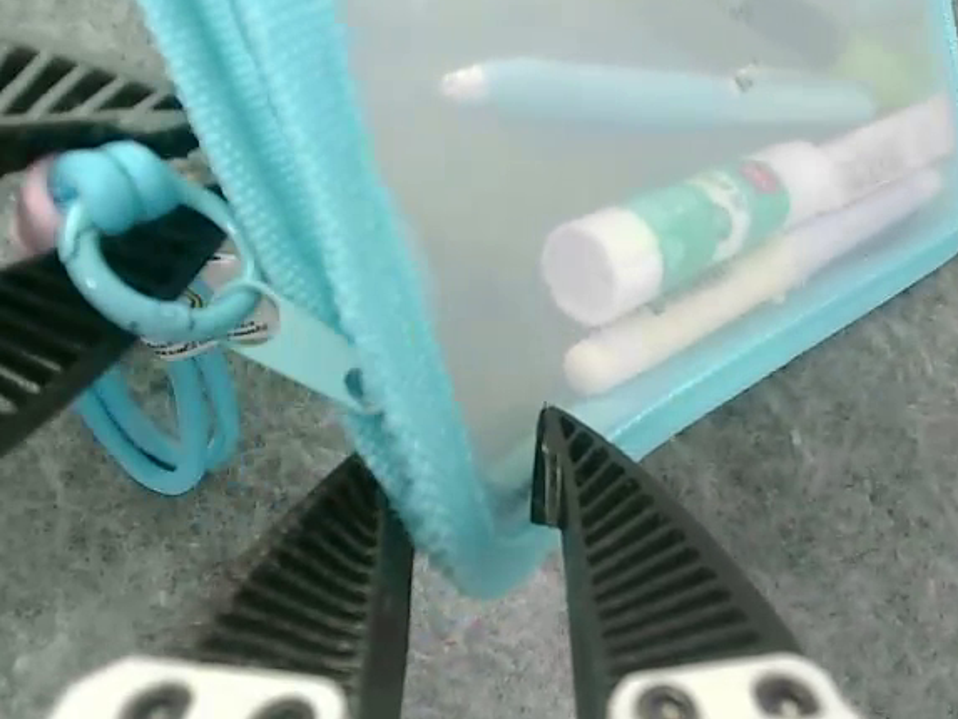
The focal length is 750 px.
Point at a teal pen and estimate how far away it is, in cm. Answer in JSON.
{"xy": [529, 87], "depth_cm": 15.9}
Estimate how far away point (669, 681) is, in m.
0.074
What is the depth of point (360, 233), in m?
0.096
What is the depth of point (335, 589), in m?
0.087
